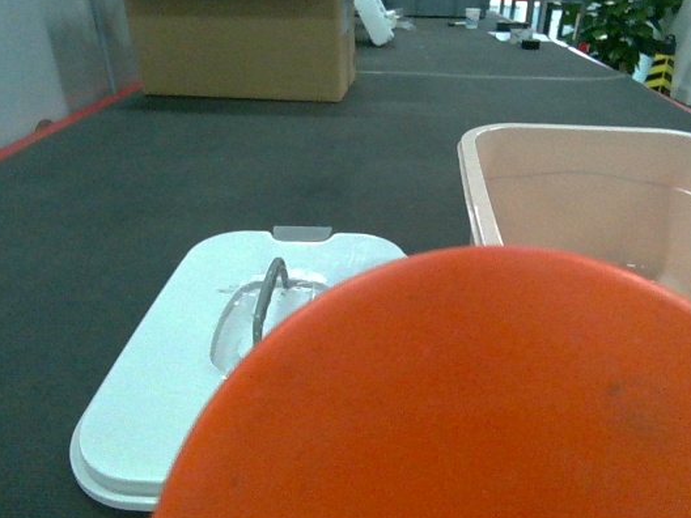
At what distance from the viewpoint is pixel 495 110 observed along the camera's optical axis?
1.122 meters

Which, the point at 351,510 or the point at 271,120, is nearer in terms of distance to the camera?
the point at 351,510

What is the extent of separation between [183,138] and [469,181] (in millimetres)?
714

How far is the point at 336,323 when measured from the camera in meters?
0.073

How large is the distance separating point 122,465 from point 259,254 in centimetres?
27.7

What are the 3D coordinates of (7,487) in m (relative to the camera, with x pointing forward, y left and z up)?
(0.331, 0.210, -0.143)

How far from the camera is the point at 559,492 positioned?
63 mm

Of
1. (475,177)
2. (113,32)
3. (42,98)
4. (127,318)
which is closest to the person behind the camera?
(475,177)

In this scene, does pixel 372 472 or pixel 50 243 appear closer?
pixel 372 472

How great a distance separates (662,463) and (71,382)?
1.425 feet

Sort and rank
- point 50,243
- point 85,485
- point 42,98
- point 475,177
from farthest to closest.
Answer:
1. point 42,98
2. point 50,243
3. point 475,177
4. point 85,485

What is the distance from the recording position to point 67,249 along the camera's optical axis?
0.600 metres

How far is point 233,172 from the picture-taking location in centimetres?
80.8

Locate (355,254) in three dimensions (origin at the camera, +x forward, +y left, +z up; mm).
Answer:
(549, -10, 4)

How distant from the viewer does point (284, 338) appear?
7.3 cm

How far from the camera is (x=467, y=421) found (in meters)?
0.067

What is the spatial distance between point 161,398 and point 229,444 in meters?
0.330

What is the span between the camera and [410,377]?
0.070 m

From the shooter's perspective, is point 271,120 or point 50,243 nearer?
point 50,243

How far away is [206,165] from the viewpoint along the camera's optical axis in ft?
2.726

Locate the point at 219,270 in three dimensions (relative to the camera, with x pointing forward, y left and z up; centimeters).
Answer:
(53.5, 12.7, -1.1)

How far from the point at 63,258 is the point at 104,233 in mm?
63
